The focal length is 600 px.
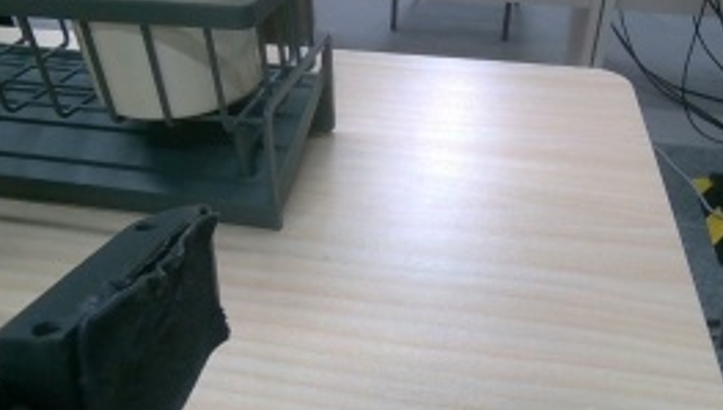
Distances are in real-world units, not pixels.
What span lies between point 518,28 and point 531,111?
78.63 inches

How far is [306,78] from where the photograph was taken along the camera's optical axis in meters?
0.327

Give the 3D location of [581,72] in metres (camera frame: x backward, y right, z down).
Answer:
(-0.418, 0.159, -0.096)

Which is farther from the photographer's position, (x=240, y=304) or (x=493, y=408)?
(x=240, y=304)

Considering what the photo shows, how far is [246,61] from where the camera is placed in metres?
0.274

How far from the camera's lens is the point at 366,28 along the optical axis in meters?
2.244

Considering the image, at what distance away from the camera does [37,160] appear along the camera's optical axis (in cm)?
30.9

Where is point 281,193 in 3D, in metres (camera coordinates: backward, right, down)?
(-0.287, -0.037, -0.005)

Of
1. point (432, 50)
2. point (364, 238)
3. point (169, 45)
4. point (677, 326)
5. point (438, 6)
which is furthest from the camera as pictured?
point (438, 6)

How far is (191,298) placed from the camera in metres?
0.089

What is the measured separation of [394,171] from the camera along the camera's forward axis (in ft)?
1.056

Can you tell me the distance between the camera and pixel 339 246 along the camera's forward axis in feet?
0.900

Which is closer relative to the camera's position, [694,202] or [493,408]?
[493,408]

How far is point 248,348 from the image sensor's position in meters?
0.229

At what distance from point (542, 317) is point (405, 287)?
0.187 ft

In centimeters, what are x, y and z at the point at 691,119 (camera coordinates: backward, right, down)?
(-164.0, 95.4, -24.6)

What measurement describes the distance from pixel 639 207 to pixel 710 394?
0.110 metres

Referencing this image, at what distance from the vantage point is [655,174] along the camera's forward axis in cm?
31.0

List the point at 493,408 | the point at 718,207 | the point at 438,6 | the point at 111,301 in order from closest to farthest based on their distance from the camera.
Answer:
the point at 111,301 < the point at 493,408 < the point at 718,207 < the point at 438,6

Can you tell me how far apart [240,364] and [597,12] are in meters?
1.501

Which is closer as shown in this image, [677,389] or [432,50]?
[677,389]

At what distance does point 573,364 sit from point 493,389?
0.032 meters
